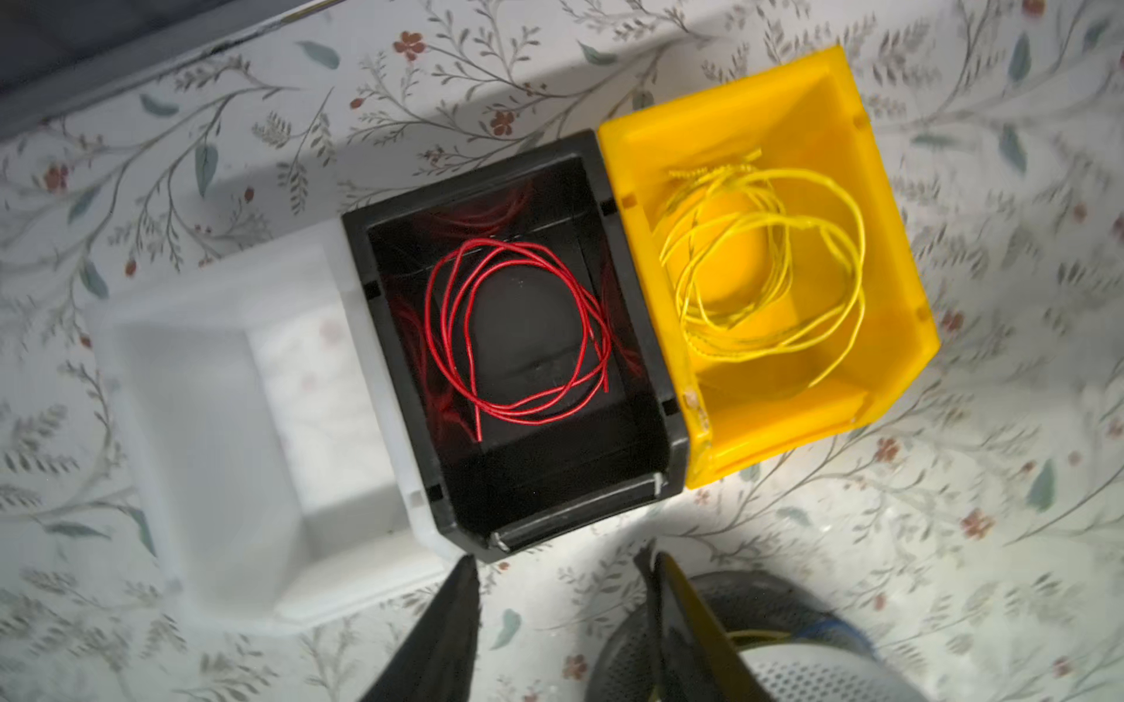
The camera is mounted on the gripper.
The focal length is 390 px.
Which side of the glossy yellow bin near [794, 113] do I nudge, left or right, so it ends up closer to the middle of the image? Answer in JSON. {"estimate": "right"}
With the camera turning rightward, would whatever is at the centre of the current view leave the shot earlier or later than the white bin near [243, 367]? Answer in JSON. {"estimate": "later"}
